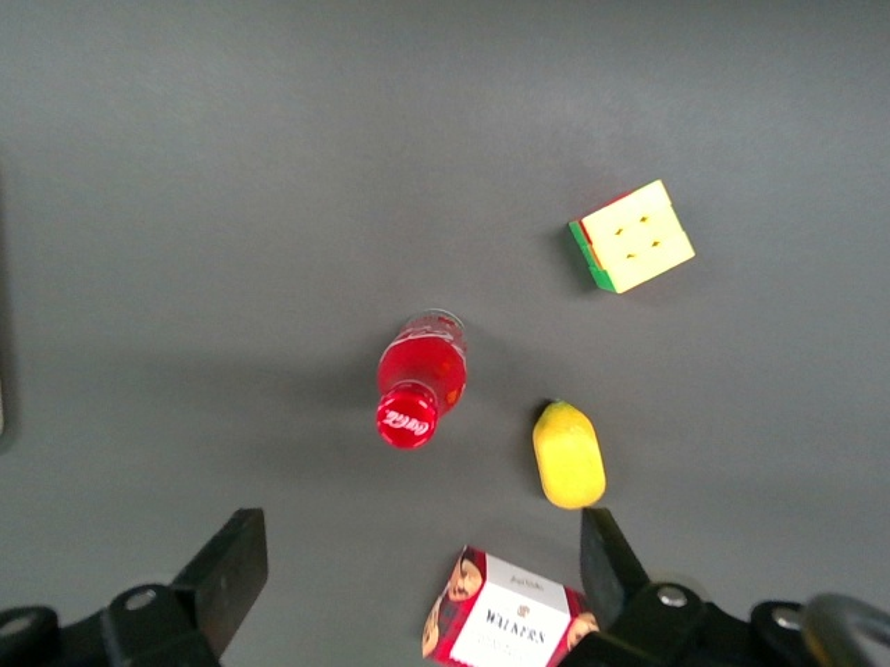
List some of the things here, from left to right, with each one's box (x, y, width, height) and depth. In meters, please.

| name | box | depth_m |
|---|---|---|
| red plastic bottle | [377, 310, 90, 139] | 0.310 |
| red cookie box | [421, 546, 177, 121] | 0.410 |
| yellow mango | [533, 400, 73, 110] | 0.393 |
| yellow puzzle cube | [569, 179, 126, 114] | 0.358 |

